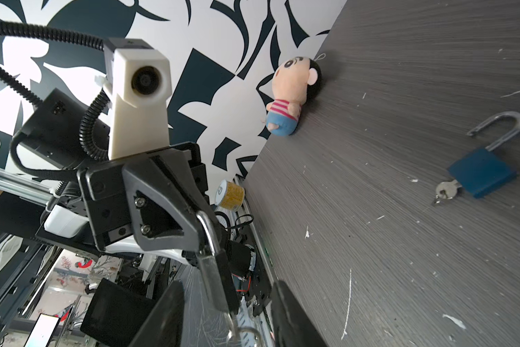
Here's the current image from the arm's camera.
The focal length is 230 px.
Work out how far the gripper fingertips are from the key. A rough figure will do.
Answer:
0.28m
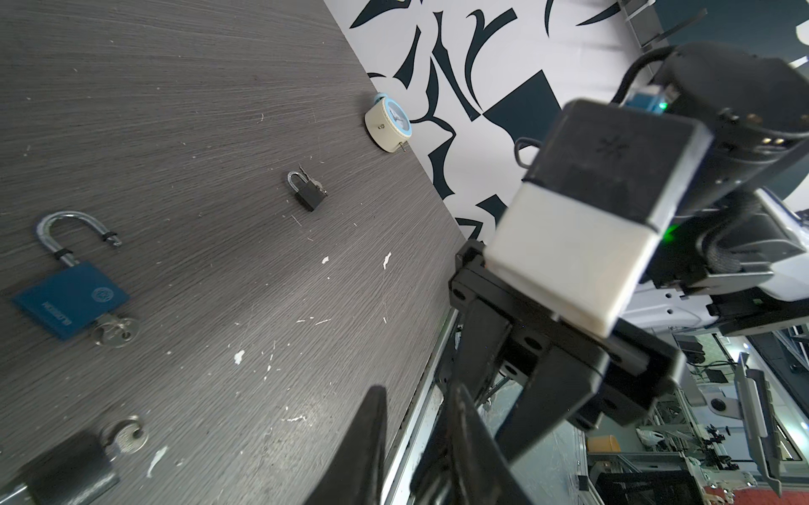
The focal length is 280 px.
Work out how far the gripper fingertips are from the padlock near 310,195. A rough figure will do.
Answer:
0.32m
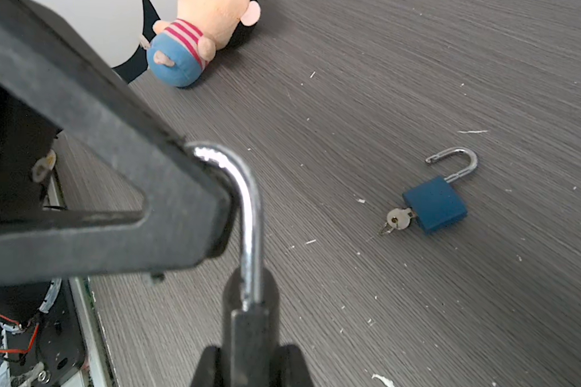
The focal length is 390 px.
Work out how far the gripper fingertips are from the key near 398,218. A rough figure will do.
Answer:
0.26m
